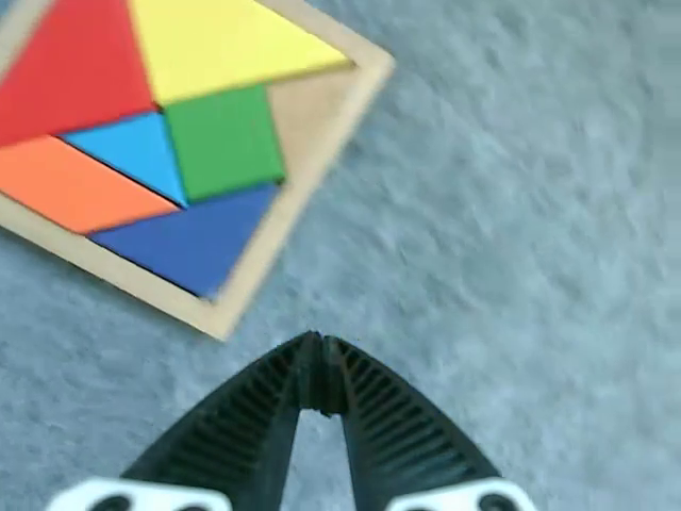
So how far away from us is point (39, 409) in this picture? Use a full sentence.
From where the picture was taken, point (39, 409) is about 170 mm away.
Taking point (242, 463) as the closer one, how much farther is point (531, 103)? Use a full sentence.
Depth-wise, point (531, 103) exceeds point (242, 463) by 103 mm.
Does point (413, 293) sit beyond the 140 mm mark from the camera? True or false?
True
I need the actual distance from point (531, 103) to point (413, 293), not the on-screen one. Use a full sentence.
The real-world distance between point (531, 103) and point (413, 293) is approximately 86 mm.
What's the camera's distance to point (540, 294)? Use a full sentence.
Measured from the camera, point (540, 294) is 186 mm away.
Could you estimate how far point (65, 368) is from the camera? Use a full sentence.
The depth of point (65, 368) is 171 mm.
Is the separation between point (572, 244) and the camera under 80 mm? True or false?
False
